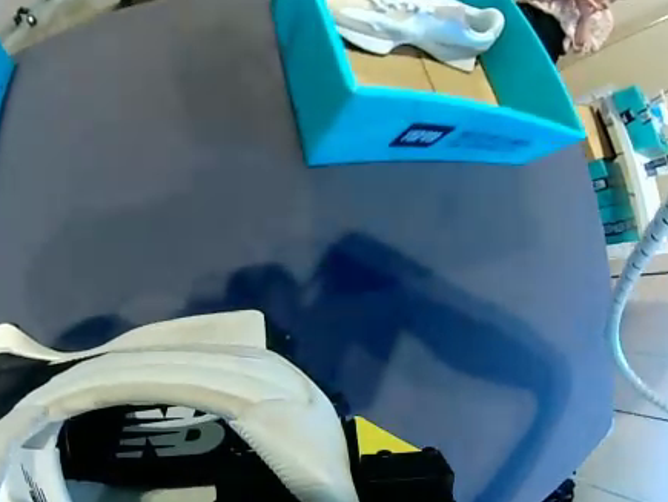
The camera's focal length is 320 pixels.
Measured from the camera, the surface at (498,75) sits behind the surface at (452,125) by 0.163 m.
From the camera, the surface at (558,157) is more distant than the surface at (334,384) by 0.210 m.
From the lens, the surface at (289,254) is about 0.323 m away.
